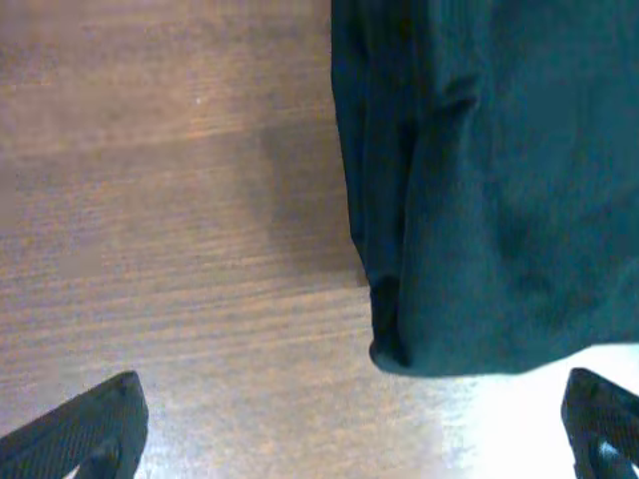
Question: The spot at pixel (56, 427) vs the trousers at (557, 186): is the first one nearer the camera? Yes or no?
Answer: Yes

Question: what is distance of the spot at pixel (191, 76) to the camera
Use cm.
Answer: 19.6cm

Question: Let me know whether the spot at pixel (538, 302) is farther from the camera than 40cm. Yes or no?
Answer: No

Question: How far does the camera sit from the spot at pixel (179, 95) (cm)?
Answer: 19.7cm

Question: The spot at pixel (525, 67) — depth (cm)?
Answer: 18.5cm

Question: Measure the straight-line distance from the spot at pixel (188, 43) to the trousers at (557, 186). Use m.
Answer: 0.179m

